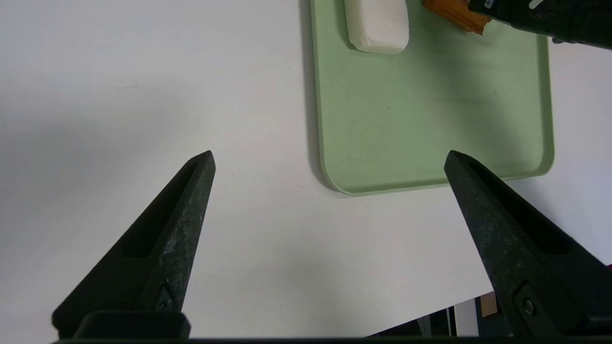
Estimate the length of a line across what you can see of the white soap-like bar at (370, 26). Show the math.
Real size ~ 6.1 cm
Edges: (347, 26), (408, 26)
Apparent size = 408 - 347 = 61 px
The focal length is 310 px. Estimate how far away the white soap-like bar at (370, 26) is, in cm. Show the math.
Depth = focal length * real size / apparent size = 310 * 6.1 / 61 = 31.0 cm
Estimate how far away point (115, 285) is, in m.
0.066
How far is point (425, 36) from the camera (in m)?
0.344
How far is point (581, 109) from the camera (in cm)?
48.5
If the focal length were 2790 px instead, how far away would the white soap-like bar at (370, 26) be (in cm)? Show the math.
Depth = focal length * real size / apparent size = 2790 * 6.1 / 61 = 279.0 cm
